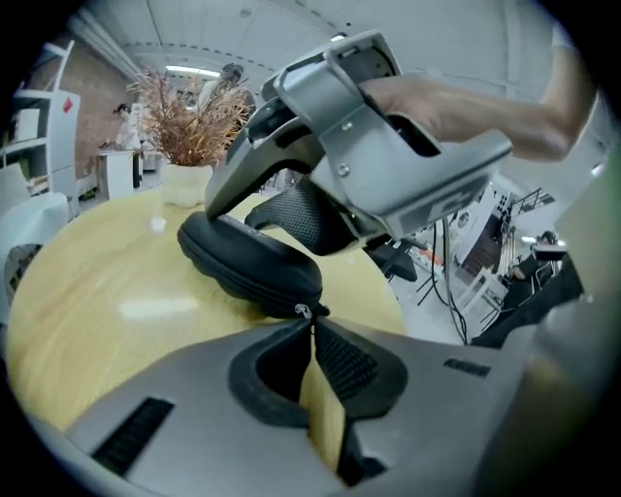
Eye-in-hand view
which nearer the case at <244, 257> vs the surface at <179, 257>: The case at <244, 257>
which nearer the surface at <261, 318> vs the surface at <218, 136>: The surface at <261, 318>
which nearer the surface at <280, 142> vs the surface at <201, 228>: The surface at <280, 142>
depth reading for the surface at <194, 318>: 93 millimetres
